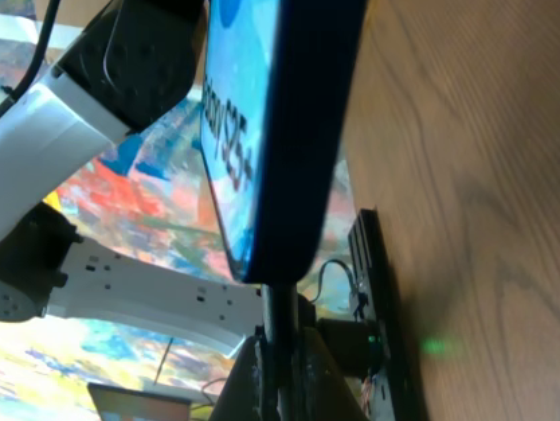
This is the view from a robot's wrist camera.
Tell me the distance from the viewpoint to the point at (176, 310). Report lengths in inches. 16.0 in
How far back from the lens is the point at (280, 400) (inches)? 2.9 in
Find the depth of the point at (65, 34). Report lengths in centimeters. 79.4 cm
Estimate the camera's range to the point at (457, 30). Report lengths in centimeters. 46.2 cm
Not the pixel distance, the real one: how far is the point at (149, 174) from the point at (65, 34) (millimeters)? 370 mm
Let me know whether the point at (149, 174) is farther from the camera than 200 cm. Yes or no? no
